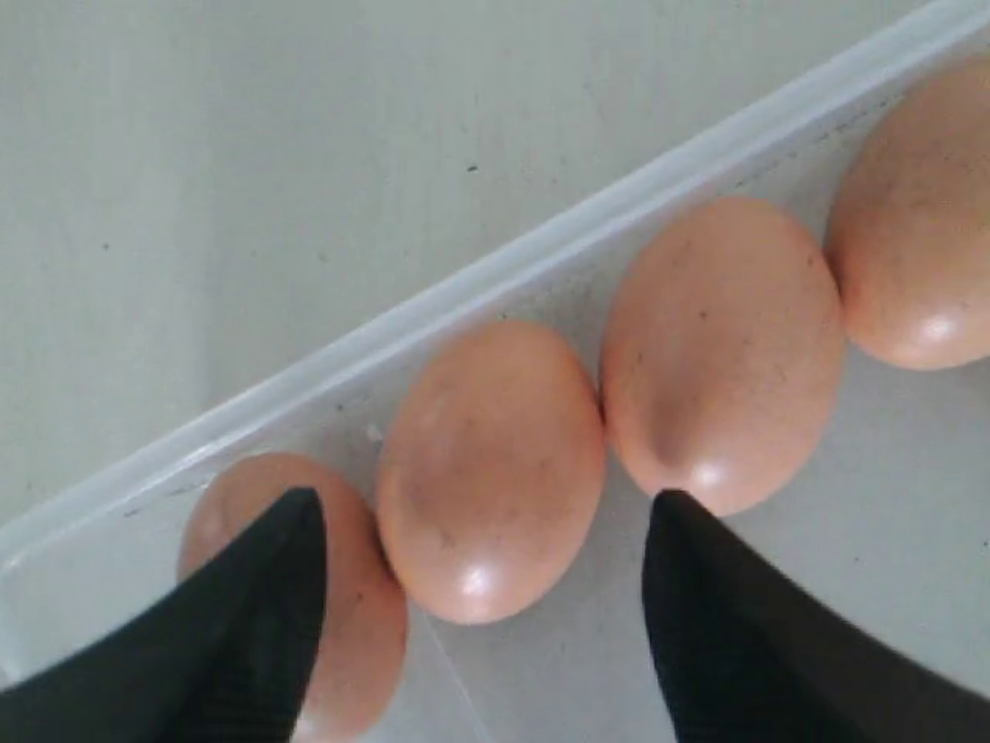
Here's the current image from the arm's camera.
After going 2 cm forward, am I still short of the box at pixel x=882, y=525? Yep
Quick one: depth of the matte orange-brown oval egg at pixel x=908, y=225? A rough figure will do. 12 cm
Please report the left/right offset of the matte orange-brown oval egg at pixel x=908, y=225 from the gripper. A rough figure will do. Right: 7 cm
